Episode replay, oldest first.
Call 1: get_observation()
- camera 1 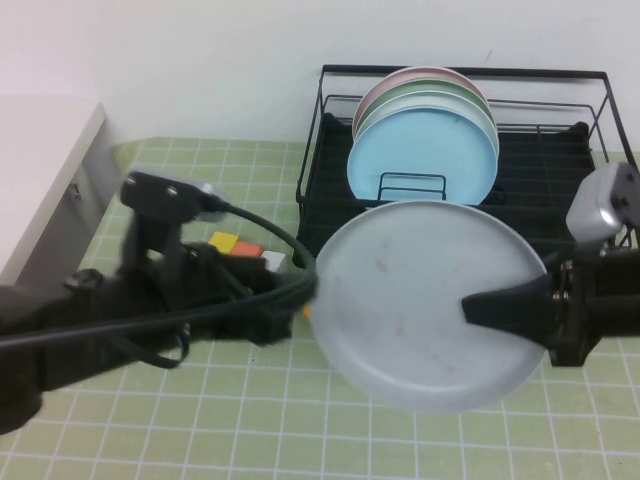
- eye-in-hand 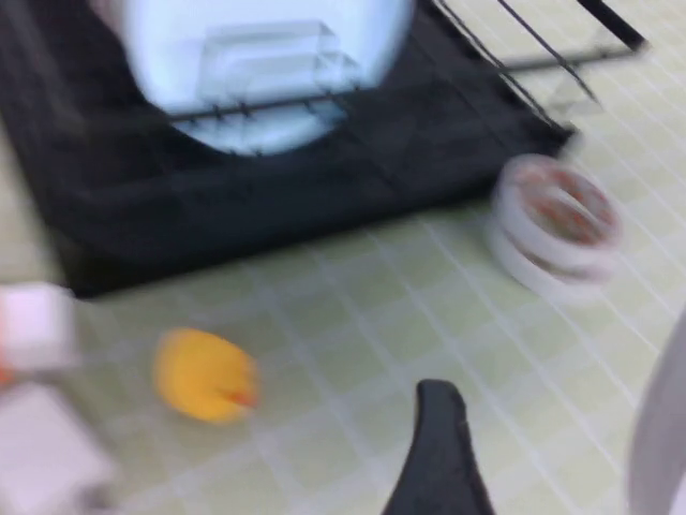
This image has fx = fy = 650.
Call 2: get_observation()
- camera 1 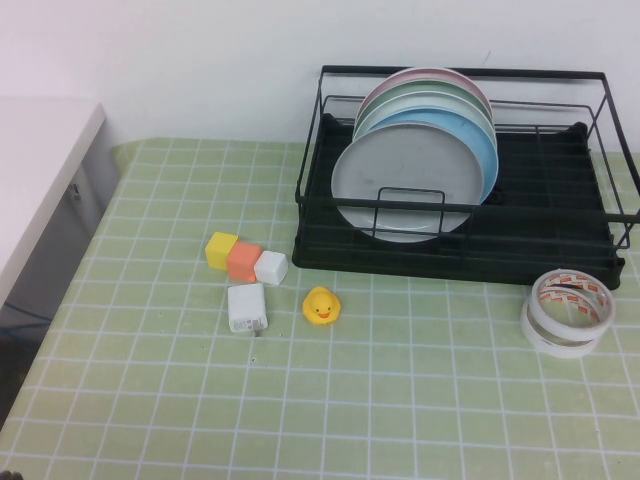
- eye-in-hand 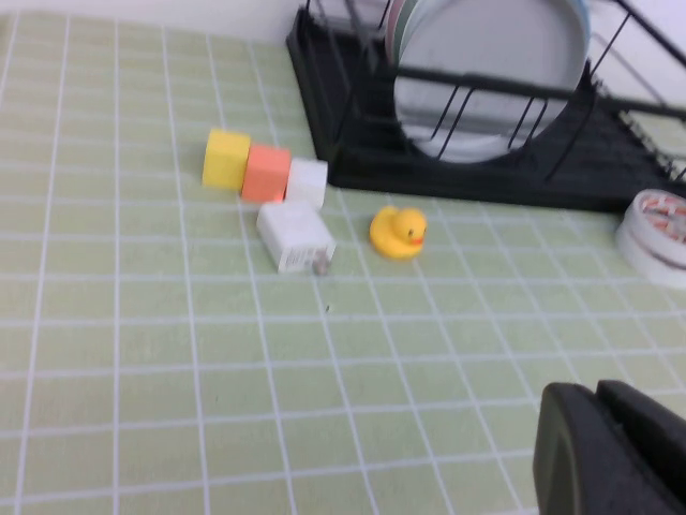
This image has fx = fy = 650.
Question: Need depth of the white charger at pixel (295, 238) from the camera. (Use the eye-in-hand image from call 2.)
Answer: 49.3 centimetres

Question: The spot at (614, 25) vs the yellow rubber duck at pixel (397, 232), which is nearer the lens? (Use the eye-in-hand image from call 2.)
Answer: the yellow rubber duck at pixel (397, 232)

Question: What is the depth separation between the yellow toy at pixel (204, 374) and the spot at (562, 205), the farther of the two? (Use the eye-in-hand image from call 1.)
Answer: 18.8 centimetres

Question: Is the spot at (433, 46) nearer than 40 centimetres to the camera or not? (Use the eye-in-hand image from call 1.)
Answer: nope

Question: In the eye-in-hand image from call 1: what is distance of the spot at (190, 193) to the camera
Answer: 41.7 centimetres

